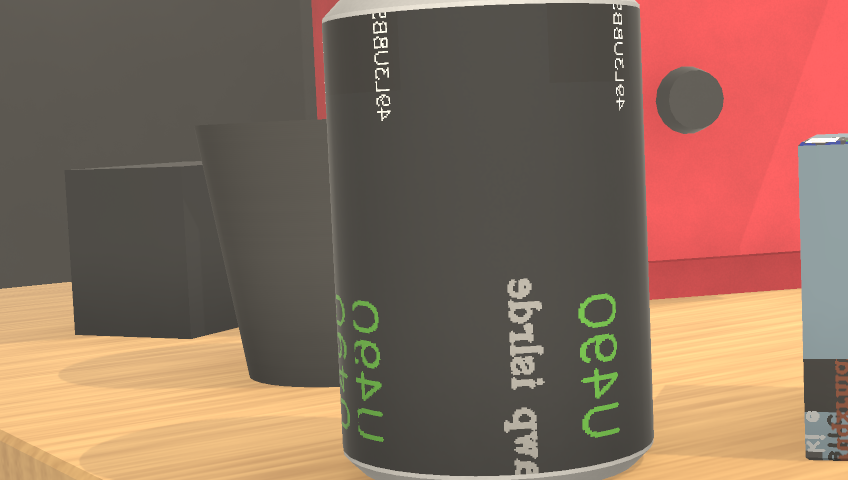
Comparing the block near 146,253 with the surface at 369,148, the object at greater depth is the block near 146,253.
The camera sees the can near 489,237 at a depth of 12.2 inches.
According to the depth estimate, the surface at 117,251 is 23.3 inches from the camera.
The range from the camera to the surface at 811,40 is 24.9 inches.
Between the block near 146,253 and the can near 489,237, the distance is 11.9 inches.
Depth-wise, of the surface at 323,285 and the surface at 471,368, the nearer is the surface at 471,368.
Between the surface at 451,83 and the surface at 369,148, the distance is 1.0 inches.
